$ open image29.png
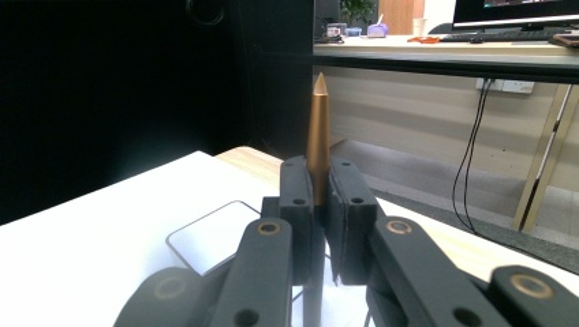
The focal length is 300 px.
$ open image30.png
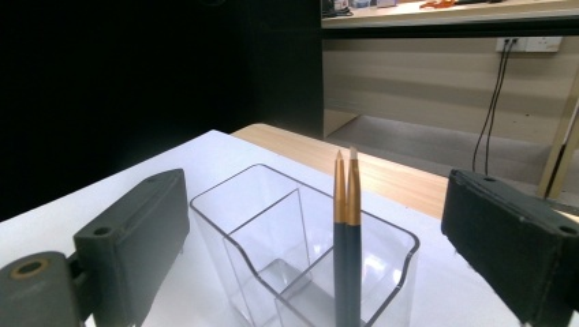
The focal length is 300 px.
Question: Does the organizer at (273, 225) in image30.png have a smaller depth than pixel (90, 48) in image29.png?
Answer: Yes.

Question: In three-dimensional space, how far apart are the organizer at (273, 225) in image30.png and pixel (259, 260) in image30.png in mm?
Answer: 30

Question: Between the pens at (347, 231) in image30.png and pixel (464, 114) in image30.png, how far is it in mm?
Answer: 1336

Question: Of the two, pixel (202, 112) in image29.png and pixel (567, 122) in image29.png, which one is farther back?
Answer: pixel (202, 112) in image29.png

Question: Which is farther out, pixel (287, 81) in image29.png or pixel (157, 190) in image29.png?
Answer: pixel (287, 81) in image29.png

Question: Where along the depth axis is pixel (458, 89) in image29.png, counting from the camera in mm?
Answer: 1184

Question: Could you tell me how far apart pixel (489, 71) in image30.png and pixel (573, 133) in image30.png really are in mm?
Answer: 353

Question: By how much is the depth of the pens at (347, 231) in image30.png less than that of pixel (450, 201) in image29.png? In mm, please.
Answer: 1267

